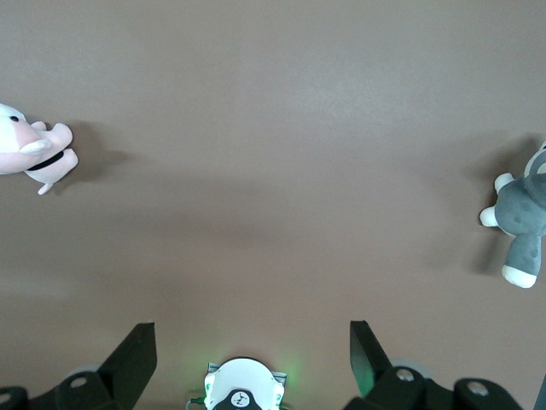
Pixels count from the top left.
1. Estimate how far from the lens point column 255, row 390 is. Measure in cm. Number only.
70.2
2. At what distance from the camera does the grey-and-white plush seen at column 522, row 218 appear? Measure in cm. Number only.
58.7
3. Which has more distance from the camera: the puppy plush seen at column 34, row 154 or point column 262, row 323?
point column 262, row 323
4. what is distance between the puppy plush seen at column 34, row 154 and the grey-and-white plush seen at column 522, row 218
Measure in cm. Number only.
85.8
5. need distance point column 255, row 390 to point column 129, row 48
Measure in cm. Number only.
73.9
